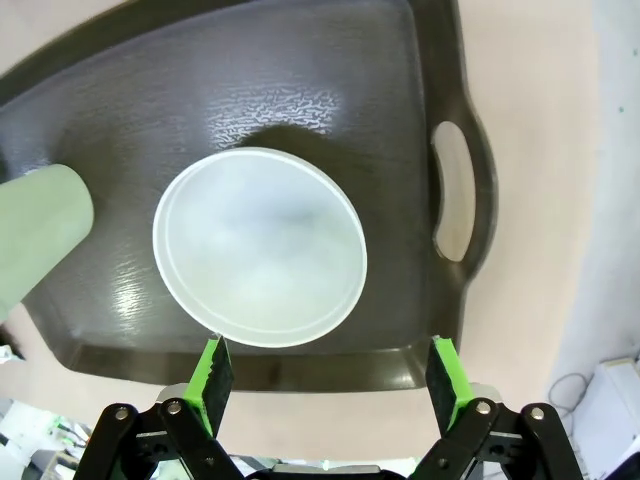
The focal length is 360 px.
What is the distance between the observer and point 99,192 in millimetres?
233

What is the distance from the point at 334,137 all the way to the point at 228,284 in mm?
111

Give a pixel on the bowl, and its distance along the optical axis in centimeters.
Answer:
(261, 260), 23.3 centimeters

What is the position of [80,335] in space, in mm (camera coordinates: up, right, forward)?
(-91, -248, 311)

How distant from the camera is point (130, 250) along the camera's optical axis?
0.25 m

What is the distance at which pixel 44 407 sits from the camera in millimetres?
427

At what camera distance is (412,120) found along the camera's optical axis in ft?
0.64

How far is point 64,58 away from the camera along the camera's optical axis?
181 millimetres

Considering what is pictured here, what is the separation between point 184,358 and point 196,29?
25.9 centimetres

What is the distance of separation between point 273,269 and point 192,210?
65 mm

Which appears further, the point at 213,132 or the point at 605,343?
the point at 605,343

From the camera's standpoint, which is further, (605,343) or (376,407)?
(605,343)

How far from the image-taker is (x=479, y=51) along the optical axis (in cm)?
17.5

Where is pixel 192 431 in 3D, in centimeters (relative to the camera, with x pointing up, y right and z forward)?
(-5.1, -3.5, 8.7)

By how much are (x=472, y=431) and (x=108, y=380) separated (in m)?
0.40

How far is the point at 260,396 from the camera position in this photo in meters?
0.32

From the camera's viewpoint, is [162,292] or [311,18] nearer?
[311,18]

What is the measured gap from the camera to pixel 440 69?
0.17m
